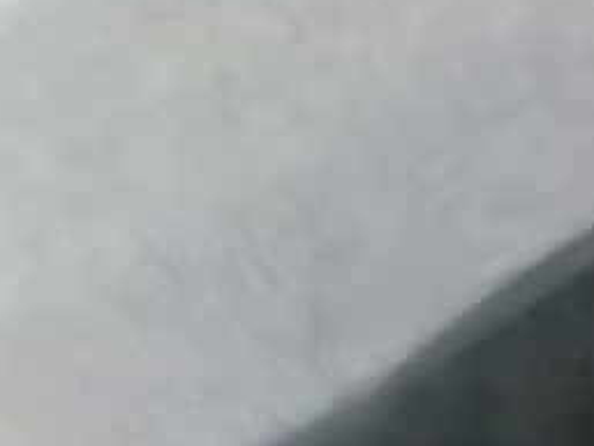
<question>Is point (x=292, y=5) in excess of 60 centimetres from the lens?</question>
<answer>No</answer>
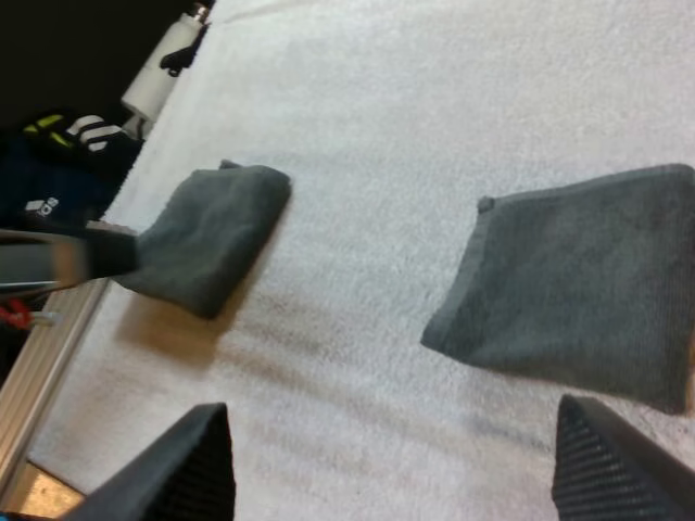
<question>Is the crumpled towel near (x=207, y=239) in excess of 30 centimetres from the lens?</question>
<answer>Yes</answer>
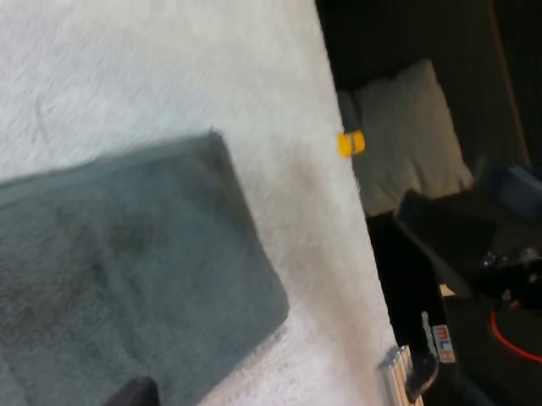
<question>Is the towel near (x=128, y=280) in excess of 41 centimetres from the lens?</question>
<answer>No</answer>
